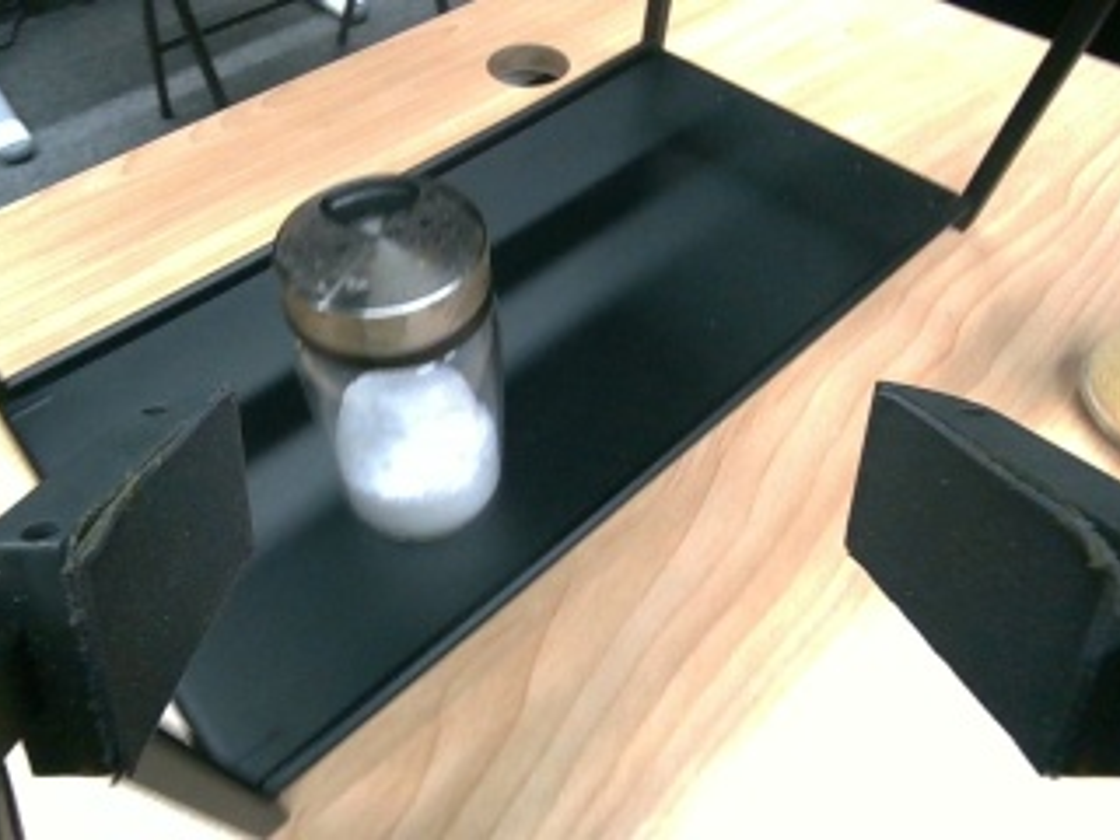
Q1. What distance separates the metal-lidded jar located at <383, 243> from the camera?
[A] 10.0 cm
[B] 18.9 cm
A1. B

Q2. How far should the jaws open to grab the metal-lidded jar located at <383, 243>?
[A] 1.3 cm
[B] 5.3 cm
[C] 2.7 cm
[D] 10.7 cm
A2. B

